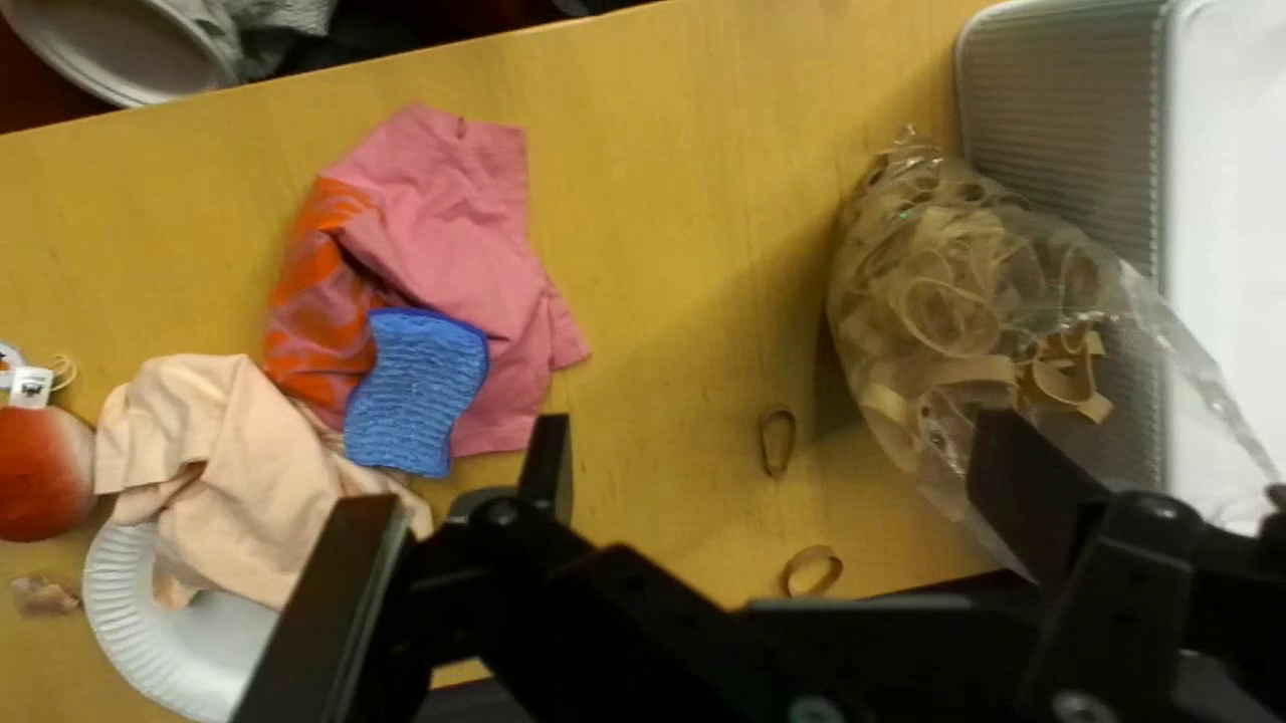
### After a pan to centre the blue sponge that stops halfway, on which side of centre does the blue sponge remain, left or right?
Left.

### Would turning the camera left reduce the error in centring the blue sponge?
Yes.

